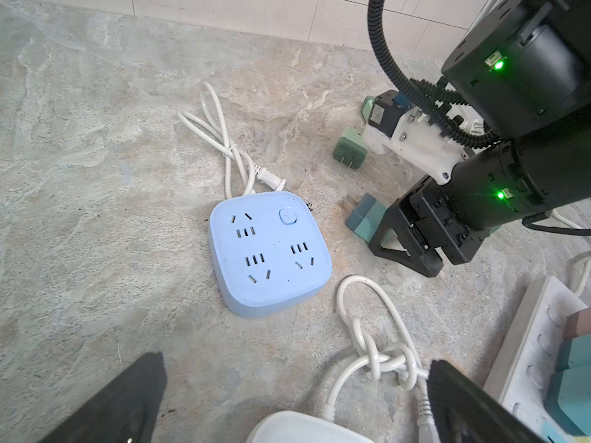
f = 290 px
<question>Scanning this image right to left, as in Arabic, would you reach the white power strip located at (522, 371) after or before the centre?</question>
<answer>Before.</answer>
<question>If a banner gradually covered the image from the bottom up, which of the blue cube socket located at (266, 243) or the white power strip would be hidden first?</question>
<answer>The white power strip.</answer>
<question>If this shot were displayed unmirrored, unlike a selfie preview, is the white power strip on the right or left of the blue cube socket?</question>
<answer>Right.</answer>
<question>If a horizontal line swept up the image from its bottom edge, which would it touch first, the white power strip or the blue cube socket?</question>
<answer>The white power strip.</answer>
